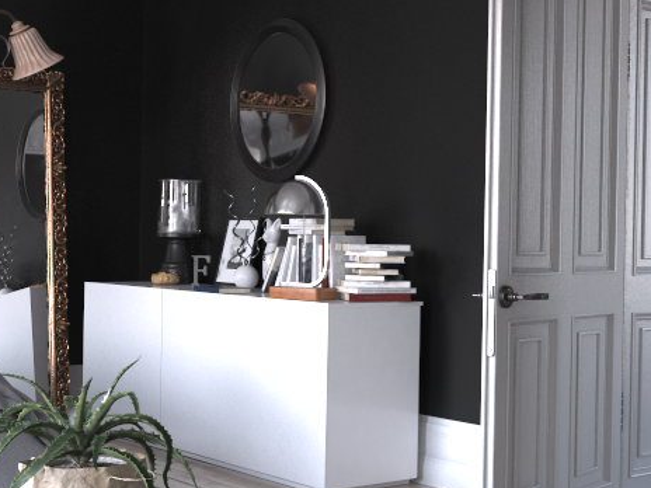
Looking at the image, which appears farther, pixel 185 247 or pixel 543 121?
pixel 185 247

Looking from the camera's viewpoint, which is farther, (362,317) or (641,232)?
(362,317)

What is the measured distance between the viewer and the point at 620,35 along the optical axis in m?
4.98

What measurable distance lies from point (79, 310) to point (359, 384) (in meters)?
2.94

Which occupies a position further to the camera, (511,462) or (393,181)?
(393,181)

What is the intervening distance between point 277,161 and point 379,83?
3.05 ft

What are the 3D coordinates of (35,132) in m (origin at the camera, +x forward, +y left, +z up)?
(7.79, 1.80, 0.69)

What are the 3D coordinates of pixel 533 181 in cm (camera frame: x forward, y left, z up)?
(448, -75, 23)

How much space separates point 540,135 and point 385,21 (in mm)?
1993

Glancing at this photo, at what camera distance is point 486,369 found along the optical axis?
13.9 feet

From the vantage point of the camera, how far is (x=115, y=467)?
230 cm

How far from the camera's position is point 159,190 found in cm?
752

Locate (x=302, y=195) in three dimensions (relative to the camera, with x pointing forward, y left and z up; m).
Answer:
(5.83, 0.11, 0.23)

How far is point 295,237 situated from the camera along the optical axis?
6377 millimetres

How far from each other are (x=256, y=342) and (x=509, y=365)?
76.3 inches

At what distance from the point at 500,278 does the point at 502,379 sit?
13.8 inches

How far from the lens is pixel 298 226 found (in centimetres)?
628

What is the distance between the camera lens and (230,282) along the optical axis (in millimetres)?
7218

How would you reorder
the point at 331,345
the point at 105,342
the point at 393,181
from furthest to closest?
the point at 105,342, the point at 393,181, the point at 331,345

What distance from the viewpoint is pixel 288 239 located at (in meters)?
6.35

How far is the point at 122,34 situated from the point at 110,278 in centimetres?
161

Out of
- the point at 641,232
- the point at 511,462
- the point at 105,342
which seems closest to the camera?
the point at 511,462

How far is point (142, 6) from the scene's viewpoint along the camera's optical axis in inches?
326
